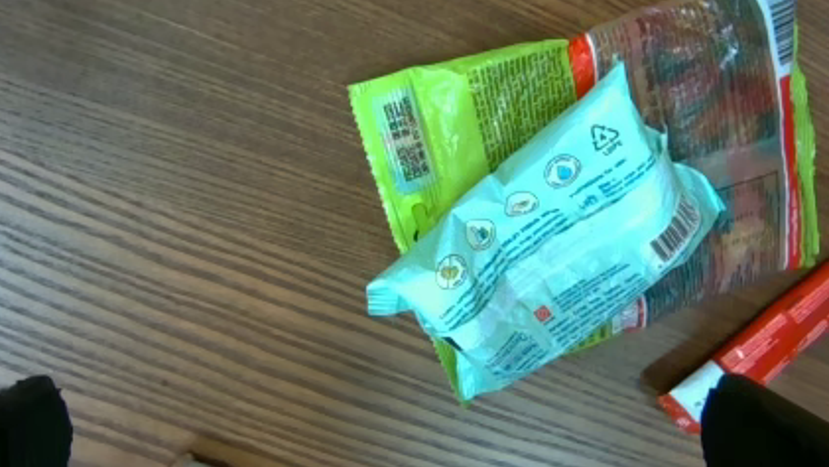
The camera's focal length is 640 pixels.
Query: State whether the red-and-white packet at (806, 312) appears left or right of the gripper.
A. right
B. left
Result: A. right
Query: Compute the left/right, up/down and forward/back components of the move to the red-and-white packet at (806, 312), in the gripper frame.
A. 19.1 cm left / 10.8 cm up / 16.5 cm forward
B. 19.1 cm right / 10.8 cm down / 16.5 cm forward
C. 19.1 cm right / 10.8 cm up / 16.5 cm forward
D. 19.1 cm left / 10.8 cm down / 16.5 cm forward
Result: B. 19.1 cm right / 10.8 cm down / 16.5 cm forward
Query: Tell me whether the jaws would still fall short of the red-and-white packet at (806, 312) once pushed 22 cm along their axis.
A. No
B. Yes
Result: A. No
